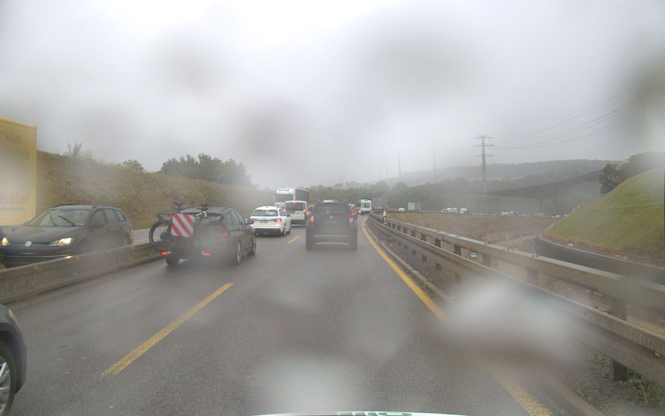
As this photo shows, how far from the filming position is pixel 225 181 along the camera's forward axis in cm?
1274

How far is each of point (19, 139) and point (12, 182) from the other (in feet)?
4.15

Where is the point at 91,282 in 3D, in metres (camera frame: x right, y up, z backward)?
(-5.14, -1.55, -11.68)

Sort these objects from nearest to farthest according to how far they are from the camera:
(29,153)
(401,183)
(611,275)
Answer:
(611,275)
(29,153)
(401,183)

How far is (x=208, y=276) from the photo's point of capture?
12556 millimetres

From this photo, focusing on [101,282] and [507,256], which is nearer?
[507,256]

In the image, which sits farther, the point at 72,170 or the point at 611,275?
the point at 72,170

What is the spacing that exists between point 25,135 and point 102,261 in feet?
18.1

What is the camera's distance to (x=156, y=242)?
50.0 feet

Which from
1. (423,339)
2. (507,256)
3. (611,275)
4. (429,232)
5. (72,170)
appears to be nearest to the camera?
(611,275)

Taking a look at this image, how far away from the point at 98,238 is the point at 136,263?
106 centimetres

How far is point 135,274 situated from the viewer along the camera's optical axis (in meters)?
13.7

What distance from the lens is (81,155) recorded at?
56.9 metres

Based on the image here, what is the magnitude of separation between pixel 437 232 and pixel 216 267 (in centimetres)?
506

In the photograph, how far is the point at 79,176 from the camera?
5202cm

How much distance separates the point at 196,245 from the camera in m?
12.5

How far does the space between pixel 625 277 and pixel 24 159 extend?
655 inches

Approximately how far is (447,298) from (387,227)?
15581mm

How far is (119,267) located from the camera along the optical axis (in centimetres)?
1371

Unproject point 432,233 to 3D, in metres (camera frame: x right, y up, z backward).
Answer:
(2.19, -0.64, -12.93)

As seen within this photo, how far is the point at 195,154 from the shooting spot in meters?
12.5

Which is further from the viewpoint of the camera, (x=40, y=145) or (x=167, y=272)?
(x=40, y=145)

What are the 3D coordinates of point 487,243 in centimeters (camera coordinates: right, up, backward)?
(225, -56, -842)
